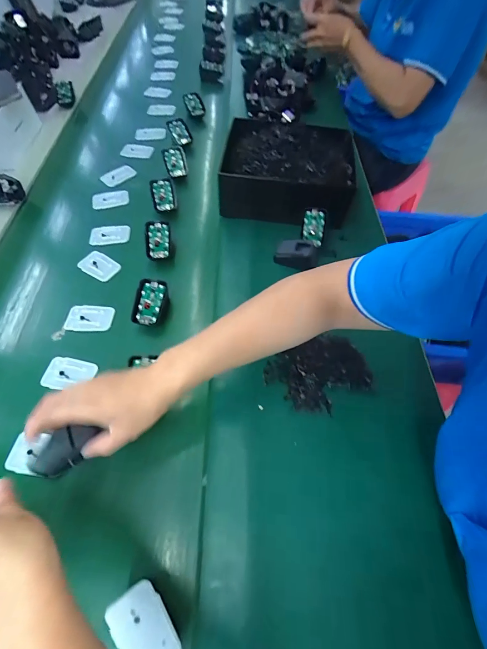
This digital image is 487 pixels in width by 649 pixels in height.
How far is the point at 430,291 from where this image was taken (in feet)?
0.826

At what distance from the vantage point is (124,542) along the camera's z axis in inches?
13.61

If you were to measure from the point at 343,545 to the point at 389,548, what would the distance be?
46mm

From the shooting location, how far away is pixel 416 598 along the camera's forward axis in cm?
29.7

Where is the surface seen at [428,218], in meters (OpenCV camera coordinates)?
(0.459, -0.264, 0.772)

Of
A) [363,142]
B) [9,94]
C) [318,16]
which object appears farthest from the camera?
[363,142]

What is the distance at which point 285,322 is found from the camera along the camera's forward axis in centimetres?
33.9

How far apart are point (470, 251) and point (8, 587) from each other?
38.9 centimetres

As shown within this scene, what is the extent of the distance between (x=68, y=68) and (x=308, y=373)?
3.968 feet

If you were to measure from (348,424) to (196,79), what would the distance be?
1052 mm

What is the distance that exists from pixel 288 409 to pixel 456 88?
971 mm

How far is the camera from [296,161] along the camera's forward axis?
57.2 cm

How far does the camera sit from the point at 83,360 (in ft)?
1.438

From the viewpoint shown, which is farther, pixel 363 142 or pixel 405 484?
pixel 363 142

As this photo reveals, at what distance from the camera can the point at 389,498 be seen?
1.144 ft

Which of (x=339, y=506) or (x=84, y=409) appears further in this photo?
(x=339, y=506)

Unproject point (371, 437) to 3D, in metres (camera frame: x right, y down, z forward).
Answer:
(0.155, 0.136, 0.377)

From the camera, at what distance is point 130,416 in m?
0.295

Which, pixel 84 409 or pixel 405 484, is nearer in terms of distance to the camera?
pixel 84 409

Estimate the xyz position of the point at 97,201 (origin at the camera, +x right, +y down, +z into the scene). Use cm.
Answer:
(-28.7, -24.0, 60.9)

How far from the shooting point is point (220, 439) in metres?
0.383

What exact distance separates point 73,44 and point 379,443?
1.306 m

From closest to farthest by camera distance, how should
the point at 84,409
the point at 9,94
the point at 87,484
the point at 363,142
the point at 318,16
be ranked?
the point at 84,409
the point at 87,484
the point at 9,94
the point at 318,16
the point at 363,142
